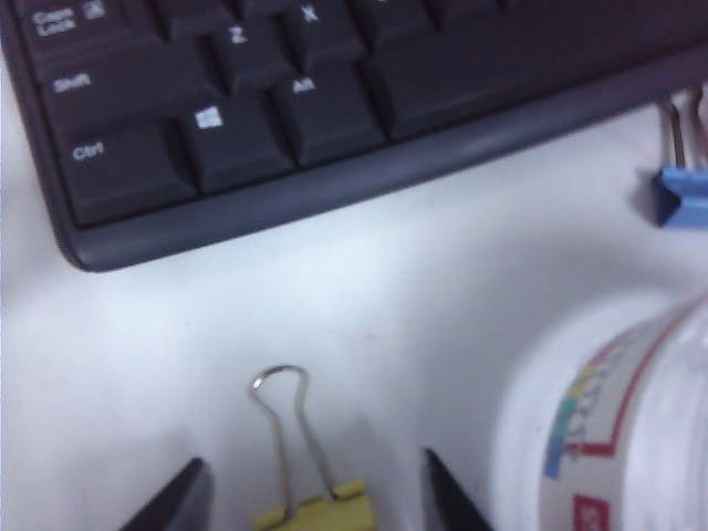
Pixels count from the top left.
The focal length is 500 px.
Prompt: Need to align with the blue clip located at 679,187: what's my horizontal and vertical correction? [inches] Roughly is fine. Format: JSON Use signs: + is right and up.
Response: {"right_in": 4, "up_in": 1}

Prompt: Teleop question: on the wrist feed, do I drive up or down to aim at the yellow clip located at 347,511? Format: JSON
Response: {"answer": "down"}

